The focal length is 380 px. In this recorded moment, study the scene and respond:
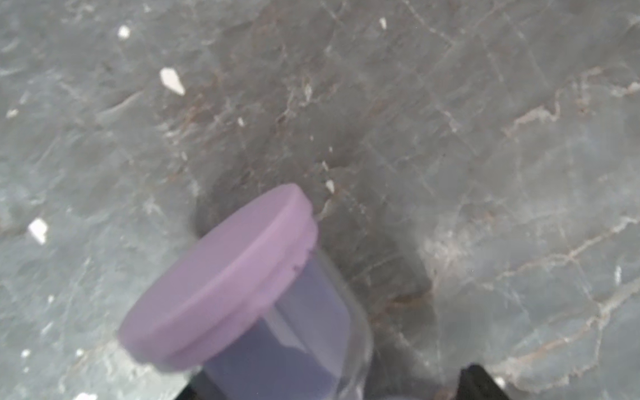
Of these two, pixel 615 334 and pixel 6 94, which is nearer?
pixel 6 94

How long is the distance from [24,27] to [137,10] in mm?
26

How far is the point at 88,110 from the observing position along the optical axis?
0.316 feet

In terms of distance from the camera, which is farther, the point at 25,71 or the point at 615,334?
the point at 615,334

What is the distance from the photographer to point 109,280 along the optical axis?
108 millimetres

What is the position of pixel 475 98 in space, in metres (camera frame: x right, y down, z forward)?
(0.042, -0.025, 0.096)

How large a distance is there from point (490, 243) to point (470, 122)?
0.111ft

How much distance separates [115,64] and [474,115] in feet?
0.301

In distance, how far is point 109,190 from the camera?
0.334 feet

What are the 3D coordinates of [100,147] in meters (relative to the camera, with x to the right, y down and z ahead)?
(-0.055, -0.013, 0.099)

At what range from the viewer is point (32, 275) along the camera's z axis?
108 mm

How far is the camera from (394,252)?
0.107 metres

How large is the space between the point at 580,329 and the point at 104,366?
5.58 inches

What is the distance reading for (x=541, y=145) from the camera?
0.327 feet

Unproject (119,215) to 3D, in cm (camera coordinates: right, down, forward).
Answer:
(-5.2, 0.3, 10.4)

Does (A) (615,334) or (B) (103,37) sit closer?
(B) (103,37)

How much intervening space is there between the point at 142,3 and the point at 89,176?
0.139 ft

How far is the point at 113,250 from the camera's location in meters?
0.106

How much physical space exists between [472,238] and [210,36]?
0.284 ft

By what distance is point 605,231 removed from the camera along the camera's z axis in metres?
0.107

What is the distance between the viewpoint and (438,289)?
0.111m
